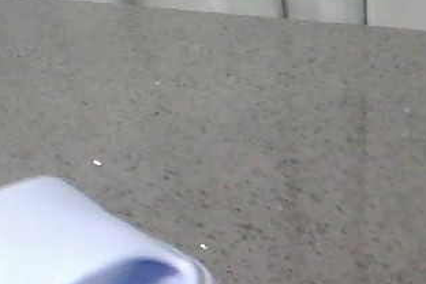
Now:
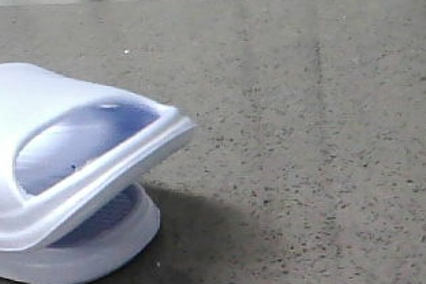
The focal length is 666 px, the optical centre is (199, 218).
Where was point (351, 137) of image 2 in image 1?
[392, 249]
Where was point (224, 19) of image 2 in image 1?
[265, 51]
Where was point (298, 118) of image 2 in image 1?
[335, 209]
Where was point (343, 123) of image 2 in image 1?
[385, 226]
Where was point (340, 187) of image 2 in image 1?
out of view
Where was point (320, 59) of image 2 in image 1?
[365, 126]
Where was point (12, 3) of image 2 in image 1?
out of view
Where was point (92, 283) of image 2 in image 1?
out of view
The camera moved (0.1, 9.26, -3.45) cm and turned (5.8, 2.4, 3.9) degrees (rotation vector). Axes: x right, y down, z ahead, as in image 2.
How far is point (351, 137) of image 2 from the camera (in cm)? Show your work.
In image 1: (392, 249)
Lens distortion: small
Without the rotation = (392, 249) rotated by (-5.8, -2.4, -3.9) degrees = (368, 304)
Shift in y = 304 − 137 = 167 px
Pixels from centre = 304 − 218 = 86 px
Depth = (focal length × move down − pixels from centre × move ahead) / shift = (666 × 9.26 − 86 × (-3.45)) / 167 = (6167.16 − (-296.7)) / 167 = 6463.86 / 167 = 38.7 cm
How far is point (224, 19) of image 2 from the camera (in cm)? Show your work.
In image 1: (265, 51)
Lens distortion: small
Without the rotation = (265, 51) rotated by (-5.8, -2.4, -3.9) degrees = (227, 118)
Shift in y = 118 − 19 = 99 px
Pixels from centre = 118 − 218 = -100 px
Depth = (focal length × move down − pixels from centre × move ahead) / shift = (666 × 9.26 − (-100) × (-3.45)) / 99 = (6167.16 − 345) / 99 = 5822.16 / 99 = 58.8 cm
